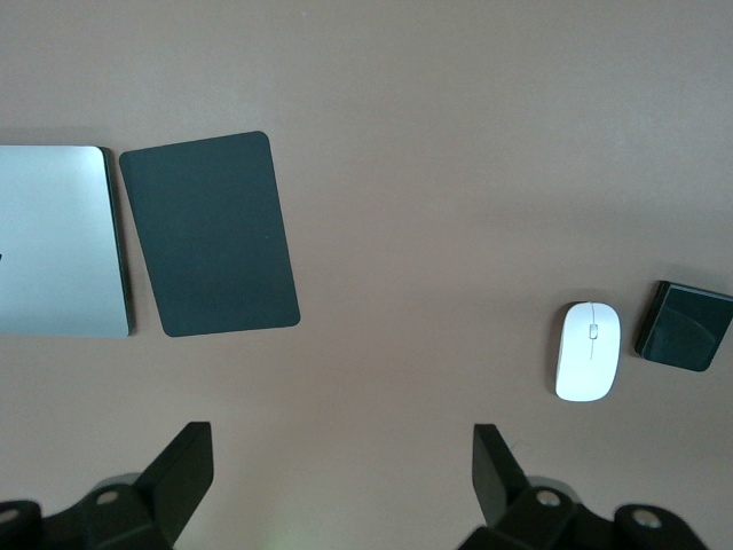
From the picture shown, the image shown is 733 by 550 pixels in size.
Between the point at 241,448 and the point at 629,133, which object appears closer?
the point at 629,133

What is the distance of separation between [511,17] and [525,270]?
239 mm

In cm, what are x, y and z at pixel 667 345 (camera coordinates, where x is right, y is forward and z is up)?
(30.7, 45.5, -6.8)

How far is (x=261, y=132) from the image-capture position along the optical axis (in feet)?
1.457

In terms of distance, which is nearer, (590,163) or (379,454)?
(590,163)

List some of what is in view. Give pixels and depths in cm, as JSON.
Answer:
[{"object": "phone", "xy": [685, 325], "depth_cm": 44.9}, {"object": "mouse", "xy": [590, 351], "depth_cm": 44.9}]

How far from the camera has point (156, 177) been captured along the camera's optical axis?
0.464m

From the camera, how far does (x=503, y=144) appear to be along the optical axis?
43.0 cm

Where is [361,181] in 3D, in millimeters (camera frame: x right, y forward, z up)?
(-9, 450, 99)

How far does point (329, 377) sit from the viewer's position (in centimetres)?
50.9

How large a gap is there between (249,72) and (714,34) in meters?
0.426

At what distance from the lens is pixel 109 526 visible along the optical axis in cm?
9.2

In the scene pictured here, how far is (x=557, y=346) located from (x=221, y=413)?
1.295 feet

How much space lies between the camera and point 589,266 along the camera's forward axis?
17.86 inches

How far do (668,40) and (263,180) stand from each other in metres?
0.398

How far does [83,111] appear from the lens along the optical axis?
453 millimetres

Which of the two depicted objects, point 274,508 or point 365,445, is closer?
point 365,445

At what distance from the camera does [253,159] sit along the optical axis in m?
0.451
